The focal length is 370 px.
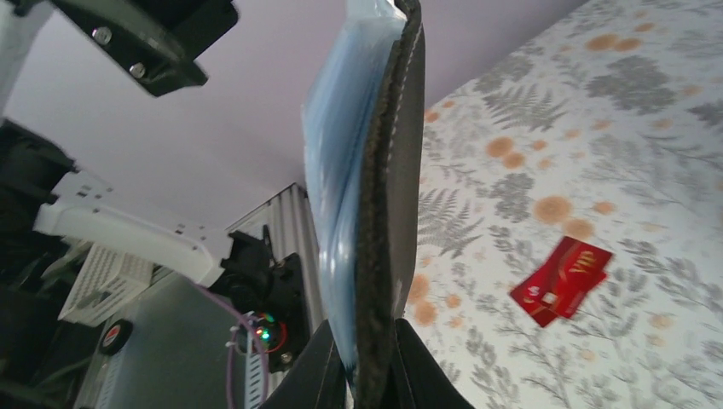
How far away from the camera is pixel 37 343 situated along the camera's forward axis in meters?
1.845

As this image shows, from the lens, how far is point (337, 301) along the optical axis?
6.2 centimetres

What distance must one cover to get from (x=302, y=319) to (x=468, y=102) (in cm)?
46.7

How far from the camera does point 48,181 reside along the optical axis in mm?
369

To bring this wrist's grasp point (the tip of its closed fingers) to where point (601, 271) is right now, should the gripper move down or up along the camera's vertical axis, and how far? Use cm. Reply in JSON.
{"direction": "down", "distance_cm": 3.1}

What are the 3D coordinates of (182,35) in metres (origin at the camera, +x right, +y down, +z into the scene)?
(-0.101, -0.097, 0.204)

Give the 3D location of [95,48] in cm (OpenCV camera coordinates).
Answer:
(-42.8, -25.4, 57.8)

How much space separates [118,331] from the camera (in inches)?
30.91

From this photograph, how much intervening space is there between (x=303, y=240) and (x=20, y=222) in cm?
39.1

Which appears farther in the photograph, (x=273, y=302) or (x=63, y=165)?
(x=273, y=302)

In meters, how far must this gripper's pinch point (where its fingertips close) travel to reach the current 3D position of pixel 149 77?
0.178

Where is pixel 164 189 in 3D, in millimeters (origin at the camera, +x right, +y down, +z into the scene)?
(-412, -38, 754)

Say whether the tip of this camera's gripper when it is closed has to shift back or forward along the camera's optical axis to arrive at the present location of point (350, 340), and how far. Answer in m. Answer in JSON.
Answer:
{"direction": "back", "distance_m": 0.032}

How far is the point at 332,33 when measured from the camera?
63.6 cm

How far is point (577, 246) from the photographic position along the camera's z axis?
0.399 m

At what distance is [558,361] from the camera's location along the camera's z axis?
34.4 centimetres

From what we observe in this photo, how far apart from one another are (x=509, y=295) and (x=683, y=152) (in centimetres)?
24.8

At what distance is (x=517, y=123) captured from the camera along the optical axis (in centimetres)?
56.3

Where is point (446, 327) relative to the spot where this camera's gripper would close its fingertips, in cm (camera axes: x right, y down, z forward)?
(9.5, 10.5, 32.9)

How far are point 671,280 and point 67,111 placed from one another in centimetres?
87.9

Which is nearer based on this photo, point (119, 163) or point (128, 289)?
point (119, 163)

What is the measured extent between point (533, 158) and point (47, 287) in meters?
2.588

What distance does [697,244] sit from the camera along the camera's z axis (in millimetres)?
340

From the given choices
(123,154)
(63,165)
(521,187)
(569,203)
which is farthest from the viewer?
(123,154)

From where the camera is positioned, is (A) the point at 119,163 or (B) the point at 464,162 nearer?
(B) the point at 464,162

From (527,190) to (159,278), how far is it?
848 millimetres

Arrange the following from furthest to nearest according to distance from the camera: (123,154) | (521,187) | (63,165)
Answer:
(123,154)
(521,187)
(63,165)
